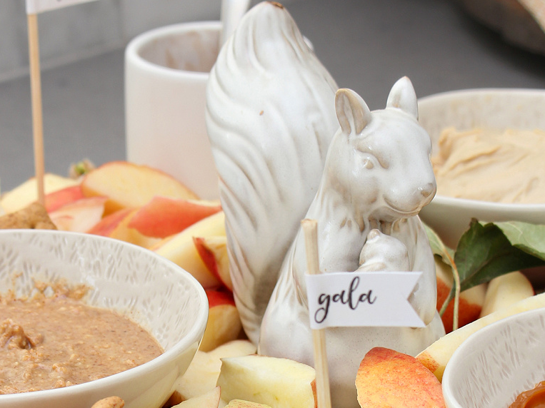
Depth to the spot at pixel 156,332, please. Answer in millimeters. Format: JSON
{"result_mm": 670}
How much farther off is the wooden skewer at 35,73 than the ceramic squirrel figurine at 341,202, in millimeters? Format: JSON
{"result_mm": 134}
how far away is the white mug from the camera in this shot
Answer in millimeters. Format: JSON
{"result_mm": 818}
